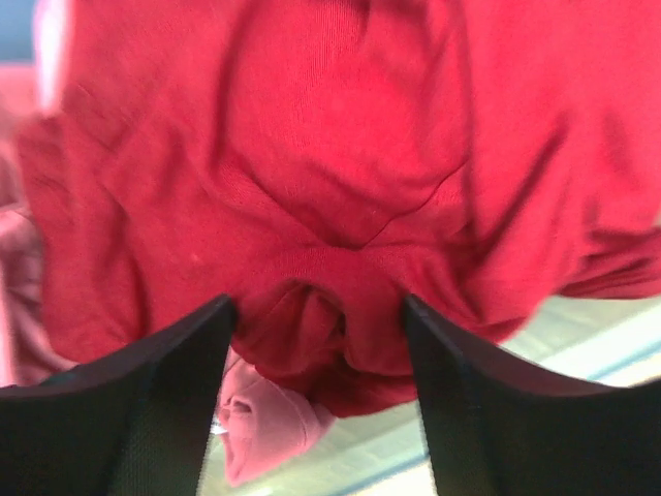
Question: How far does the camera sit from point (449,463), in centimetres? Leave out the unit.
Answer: 9.2

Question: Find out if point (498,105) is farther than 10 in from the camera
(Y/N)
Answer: N

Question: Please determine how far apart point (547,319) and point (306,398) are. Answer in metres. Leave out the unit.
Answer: 0.100

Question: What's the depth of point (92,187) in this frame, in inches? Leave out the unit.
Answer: 6.3

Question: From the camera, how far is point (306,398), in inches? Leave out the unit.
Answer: 6.3

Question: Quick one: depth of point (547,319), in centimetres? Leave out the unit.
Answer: 15.7

